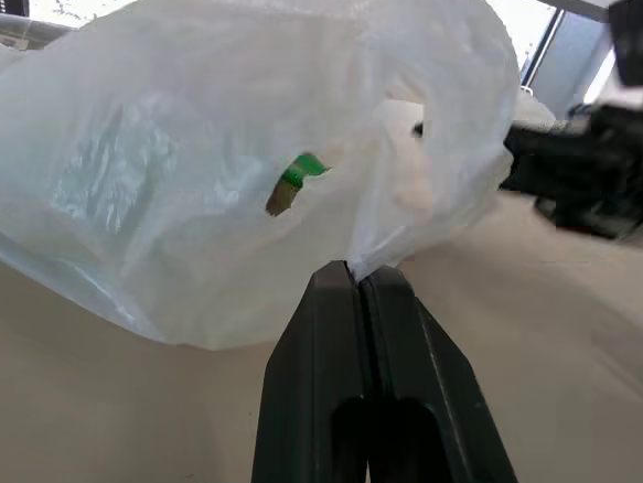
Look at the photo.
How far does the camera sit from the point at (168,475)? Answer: About 11.6 cm.
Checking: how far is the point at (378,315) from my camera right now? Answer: That's 7.1 cm.
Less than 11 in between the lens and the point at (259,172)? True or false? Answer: True.
